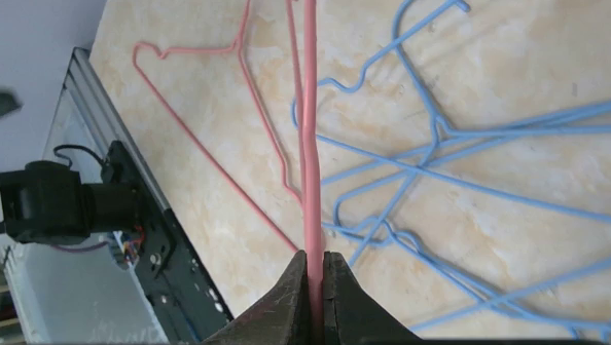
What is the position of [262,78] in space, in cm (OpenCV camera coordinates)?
(-4.0, -8.9, 43.2)

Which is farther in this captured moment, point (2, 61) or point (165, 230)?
point (2, 61)

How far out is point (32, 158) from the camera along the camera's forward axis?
835mm

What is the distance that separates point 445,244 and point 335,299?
0.223 meters

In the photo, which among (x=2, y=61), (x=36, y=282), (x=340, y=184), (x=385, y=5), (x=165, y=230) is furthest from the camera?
(x=36, y=282)

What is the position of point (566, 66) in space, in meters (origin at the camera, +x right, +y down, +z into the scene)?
(0.151, -0.062, 0.251)

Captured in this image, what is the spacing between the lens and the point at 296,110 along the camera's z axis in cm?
40.1

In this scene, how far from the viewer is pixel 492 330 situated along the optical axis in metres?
0.277

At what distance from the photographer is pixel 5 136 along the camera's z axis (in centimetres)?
77.8

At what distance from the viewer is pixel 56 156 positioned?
80.0 cm

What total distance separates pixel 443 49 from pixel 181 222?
361 millimetres

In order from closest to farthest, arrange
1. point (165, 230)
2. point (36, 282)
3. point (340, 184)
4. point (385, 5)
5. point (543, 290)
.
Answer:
point (543, 290) → point (385, 5) → point (340, 184) → point (165, 230) → point (36, 282)

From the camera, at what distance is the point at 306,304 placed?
0.096m

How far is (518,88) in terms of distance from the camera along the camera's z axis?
269 millimetres

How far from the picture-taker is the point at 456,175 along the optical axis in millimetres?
297

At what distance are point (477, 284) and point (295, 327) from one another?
0.757 feet

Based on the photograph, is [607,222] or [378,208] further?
[378,208]

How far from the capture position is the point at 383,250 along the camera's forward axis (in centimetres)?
33.6

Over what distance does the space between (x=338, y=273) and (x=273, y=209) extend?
30.7 cm

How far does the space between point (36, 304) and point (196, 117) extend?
63.2 centimetres

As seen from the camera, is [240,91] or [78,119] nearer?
[240,91]

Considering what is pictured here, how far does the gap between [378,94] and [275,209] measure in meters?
0.149

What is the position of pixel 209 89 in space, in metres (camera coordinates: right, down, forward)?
(-0.102, -0.088, 0.491)
